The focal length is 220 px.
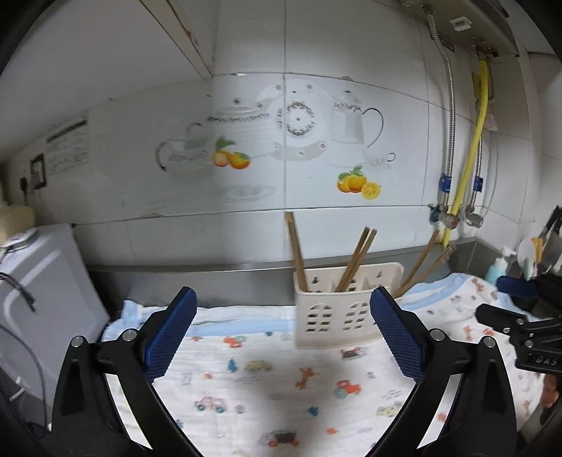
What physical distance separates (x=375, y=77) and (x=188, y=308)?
467mm

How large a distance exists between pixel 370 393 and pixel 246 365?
21.6cm

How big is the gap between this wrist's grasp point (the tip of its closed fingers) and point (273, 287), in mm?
310

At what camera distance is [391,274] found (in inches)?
14.43

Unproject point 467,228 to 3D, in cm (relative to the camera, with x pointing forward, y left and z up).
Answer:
(50.4, -58.6, -0.2)

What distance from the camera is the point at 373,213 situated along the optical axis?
0.432 meters

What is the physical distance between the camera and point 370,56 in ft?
1.000

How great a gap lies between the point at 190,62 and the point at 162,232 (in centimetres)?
31.2

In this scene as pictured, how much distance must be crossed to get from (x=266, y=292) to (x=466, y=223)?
57.4cm

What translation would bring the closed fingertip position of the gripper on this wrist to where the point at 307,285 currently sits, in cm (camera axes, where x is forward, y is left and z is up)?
(20.9, -3.9, -5.8)

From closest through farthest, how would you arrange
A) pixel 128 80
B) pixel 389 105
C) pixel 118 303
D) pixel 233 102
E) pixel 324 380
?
pixel 128 80 → pixel 324 380 → pixel 233 102 → pixel 389 105 → pixel 118 303

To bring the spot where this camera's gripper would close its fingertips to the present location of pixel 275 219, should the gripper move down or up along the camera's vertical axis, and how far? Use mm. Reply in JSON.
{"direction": "up", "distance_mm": 49}

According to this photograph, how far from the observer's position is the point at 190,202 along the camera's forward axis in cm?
37.0

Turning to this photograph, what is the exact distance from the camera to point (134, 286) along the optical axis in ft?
1.260

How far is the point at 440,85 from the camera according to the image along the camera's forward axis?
1.100 ft

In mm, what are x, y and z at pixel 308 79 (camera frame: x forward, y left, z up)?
(316, -44, 260)

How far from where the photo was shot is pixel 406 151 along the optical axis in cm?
39.1

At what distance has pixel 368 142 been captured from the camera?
0.375 meters

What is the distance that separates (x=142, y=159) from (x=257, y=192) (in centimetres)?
23.1

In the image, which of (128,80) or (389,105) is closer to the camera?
(128,80)

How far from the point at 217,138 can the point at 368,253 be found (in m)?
0.393

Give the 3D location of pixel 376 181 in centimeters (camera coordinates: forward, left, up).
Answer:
(40.7, -18.8, 9.3)

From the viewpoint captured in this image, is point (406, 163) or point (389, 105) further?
point (406, 163)

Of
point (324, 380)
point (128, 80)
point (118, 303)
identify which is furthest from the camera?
point (118, 303)

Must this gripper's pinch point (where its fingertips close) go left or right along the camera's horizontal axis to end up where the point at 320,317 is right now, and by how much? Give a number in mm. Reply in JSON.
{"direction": "right", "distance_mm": 60}

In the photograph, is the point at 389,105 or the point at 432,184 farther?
the point at 432,184

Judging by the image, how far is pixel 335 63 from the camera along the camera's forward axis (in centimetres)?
30.8
